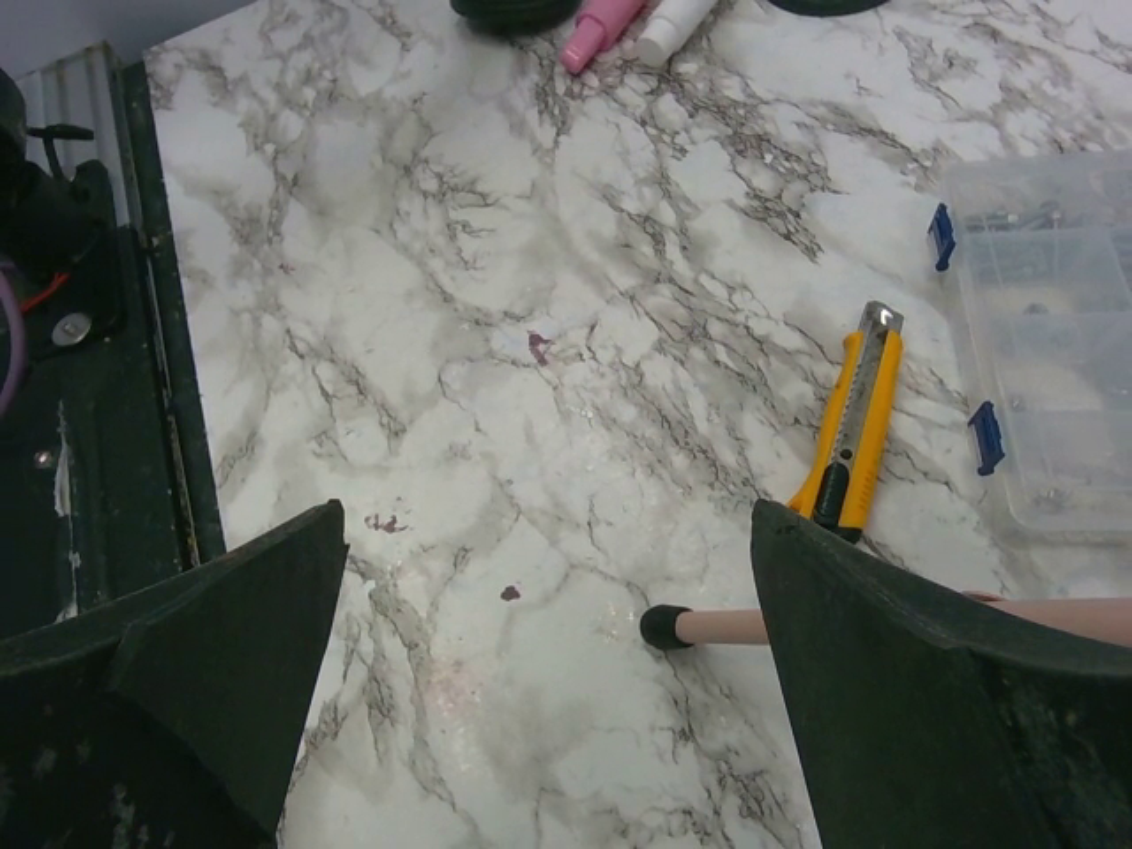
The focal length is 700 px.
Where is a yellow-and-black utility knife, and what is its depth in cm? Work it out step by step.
Location: (835, 496)
Edges: (827, 409), (885, 429)
Size in the image = √((885 − 827)² + (429 − 409)²) = 61 px
Physical size ≈ 2.9 cm
Depth = focal length × physical size / size in the image = 700 × 2.9 / 61 = 33.3 cm
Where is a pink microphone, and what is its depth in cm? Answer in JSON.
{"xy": [575, 57], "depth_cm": 50.7}
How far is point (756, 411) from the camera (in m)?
0.367
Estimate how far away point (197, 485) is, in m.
0.415
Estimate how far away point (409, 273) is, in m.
0.459
